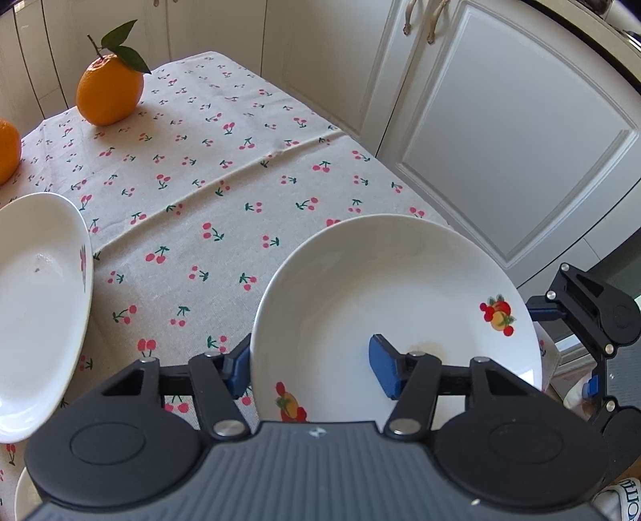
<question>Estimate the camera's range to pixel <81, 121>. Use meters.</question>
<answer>0.247 meters or so.</answer>
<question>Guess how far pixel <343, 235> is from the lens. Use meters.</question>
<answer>Roughly 0.170 meters from the viewpoint.</answer>
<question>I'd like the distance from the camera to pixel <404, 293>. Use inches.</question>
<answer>Somewhere near 7.1 inches.</answer>
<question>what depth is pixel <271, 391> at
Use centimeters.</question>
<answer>12.8 centimeters from the camera.</answer>
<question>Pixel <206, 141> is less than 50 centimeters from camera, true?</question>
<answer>Yes</answer>
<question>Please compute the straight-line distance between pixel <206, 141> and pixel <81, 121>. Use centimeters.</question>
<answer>Straight line: 19.9 centimeters.</answer>
